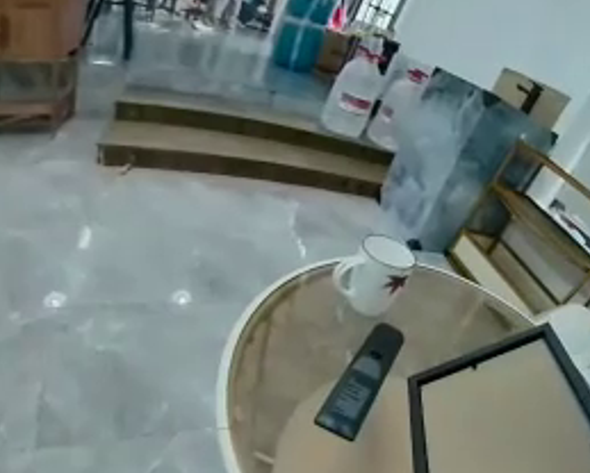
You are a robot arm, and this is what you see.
Is the white mug at <383, 276> less than 900 mm away from where the picture was taken?
yes

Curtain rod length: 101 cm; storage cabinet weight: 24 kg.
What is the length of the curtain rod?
101 cm

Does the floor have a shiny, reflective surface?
Yes, the floor is shiny and reflects light.

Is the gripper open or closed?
The gripper is not visible in the photo, so its state cannot be determined.

Is pixel <206, 71> set back farther from the camera than pixel <377, 249>?
yes

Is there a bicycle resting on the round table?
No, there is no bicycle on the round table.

Distance from the white mug at <383, 276> to pixel <577, 310>?
approx. 985 mm

